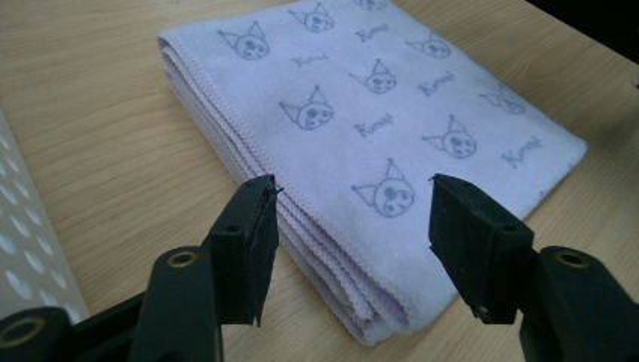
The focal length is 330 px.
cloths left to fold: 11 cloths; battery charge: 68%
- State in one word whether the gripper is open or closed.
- Open.
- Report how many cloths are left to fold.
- There are 11 cloths left to fold.
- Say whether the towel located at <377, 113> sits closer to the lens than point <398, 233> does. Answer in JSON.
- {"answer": false}
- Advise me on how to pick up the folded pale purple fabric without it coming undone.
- Grip all the layers together along the folded stack and lift slowly so it stays folded.
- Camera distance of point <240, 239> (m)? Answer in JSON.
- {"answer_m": 0.070}
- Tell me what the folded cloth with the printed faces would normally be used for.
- A soft cloth like this is normally used for drying off or for covering up to keep warm.
